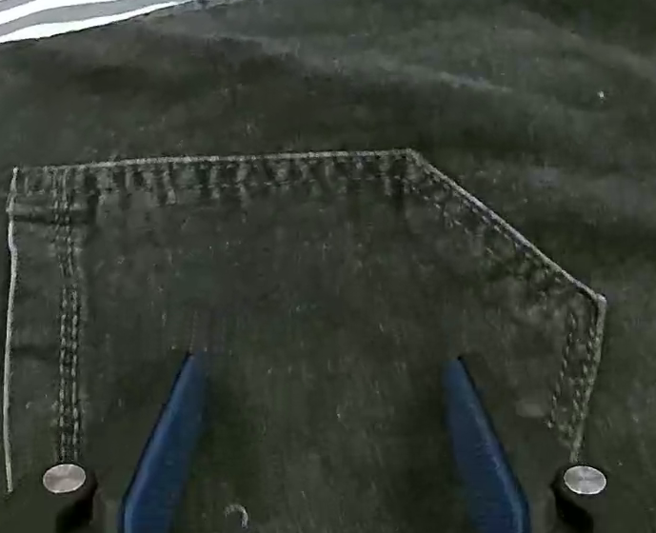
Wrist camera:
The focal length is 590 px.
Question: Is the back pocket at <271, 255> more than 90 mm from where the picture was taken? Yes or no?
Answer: yes

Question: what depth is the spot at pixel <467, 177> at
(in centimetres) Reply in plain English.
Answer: The spot at pixel <467, 177> has a depth from the camera of 14.6 cm.

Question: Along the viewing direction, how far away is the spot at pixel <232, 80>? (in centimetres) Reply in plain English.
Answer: Relative to the camera, the spot at pixel <232, 80> sits at a depth of 16.0 cm.

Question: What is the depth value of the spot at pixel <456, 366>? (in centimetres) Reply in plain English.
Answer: The camera is separated from the spot at pixel <456, 366> by 11.3 cm.

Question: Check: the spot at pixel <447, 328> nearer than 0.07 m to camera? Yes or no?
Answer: no

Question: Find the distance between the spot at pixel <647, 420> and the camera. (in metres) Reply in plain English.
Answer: The spot at pixel <647, 420> is at a depth of 0.117 m.

